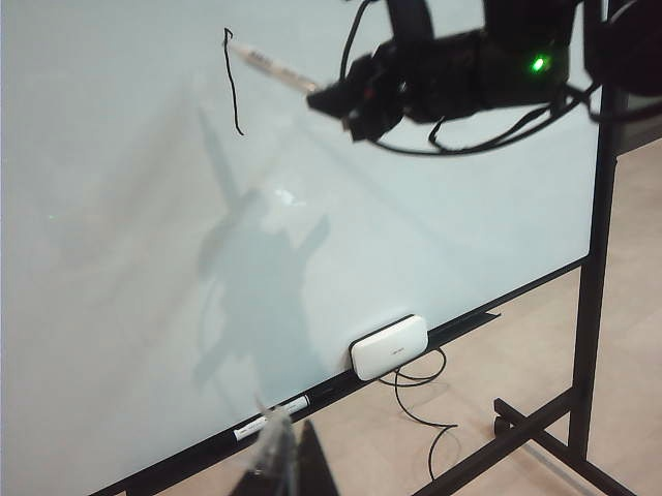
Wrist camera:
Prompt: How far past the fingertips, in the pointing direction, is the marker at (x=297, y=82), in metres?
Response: 0.371 m

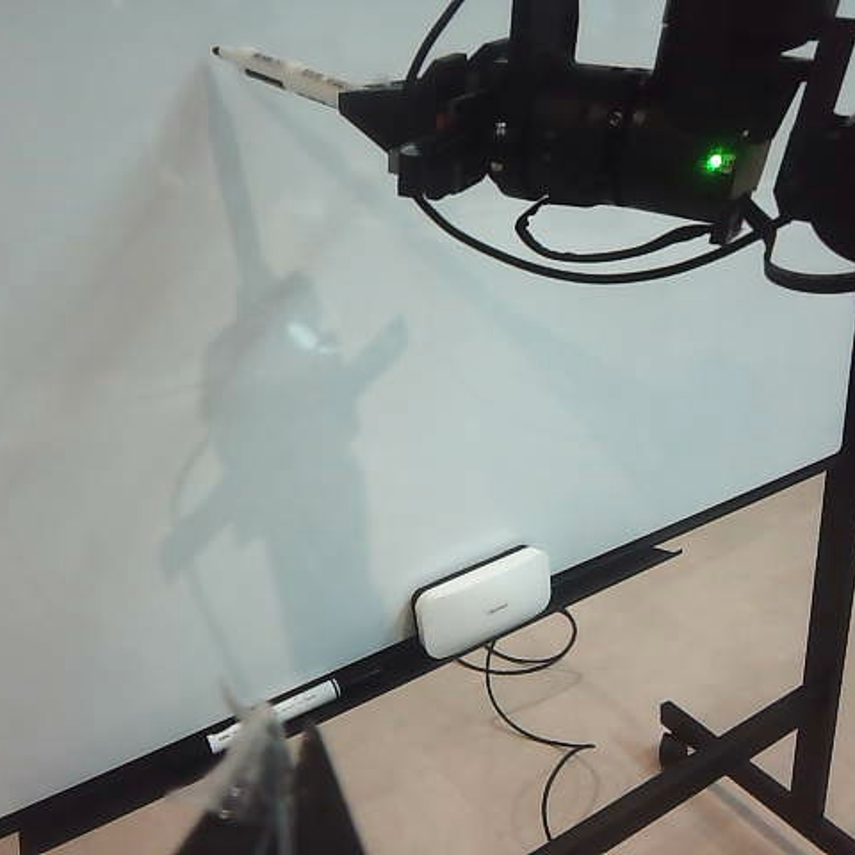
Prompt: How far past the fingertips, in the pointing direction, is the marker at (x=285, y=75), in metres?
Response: 0.410 m

